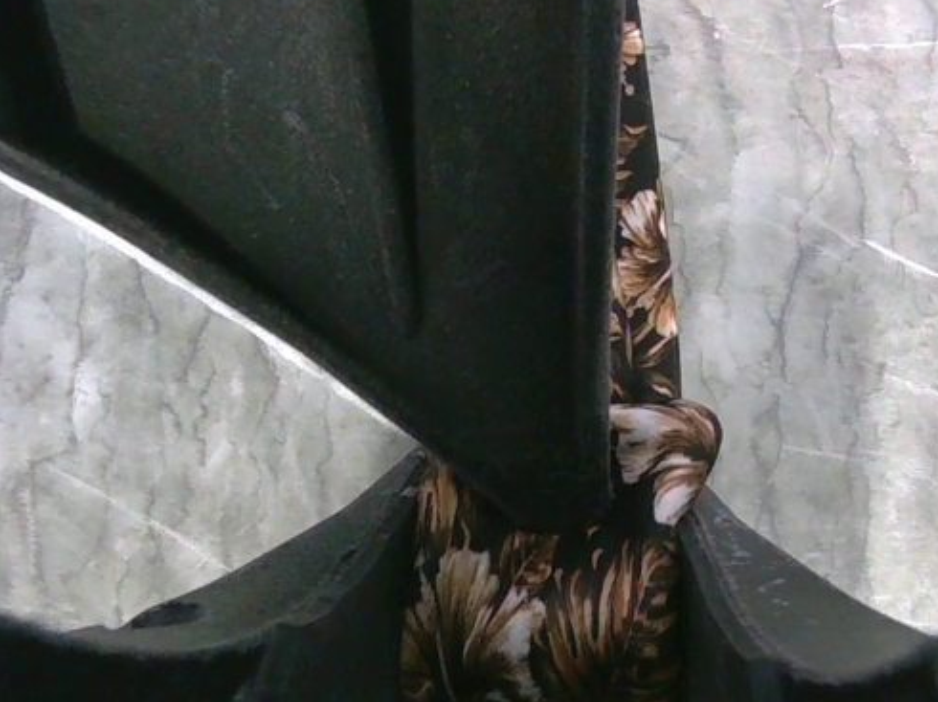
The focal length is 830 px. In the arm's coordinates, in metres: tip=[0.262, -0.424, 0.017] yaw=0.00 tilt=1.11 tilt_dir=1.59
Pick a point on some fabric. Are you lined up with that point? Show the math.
Fabric: at (540, 626)
Spot straight below the gripper: (557, 469)
Gap right in the picture ≈ 0.001 m
Gap up in the picture ≈ -0.024 m
Picture right, in the arm's axes = (cos(yaw), sin(yaw)) = (cos(0.00), sin(0.00)) = (1.000, 0.000)
Picture up, in the arm's axes = (-sin(yaw), cos(yaw)) = (0.000, 1.000)
Move = gap right * picture right + gap up * picture up = 0.001 * (1.000, 0.000) + (-0.024) * (0.000, 1.000) = (0.001, -0.024) m
Goal = tip + move = (0.262, -0.424) + (0.001, -0.024) = (0.263, -0.448) m
Distance to move = sqrt(0.001^2 + (-0.024)^2) = 0.024 m
Lined up (within 0.02 m)? 0.024 >= 0.02, so no
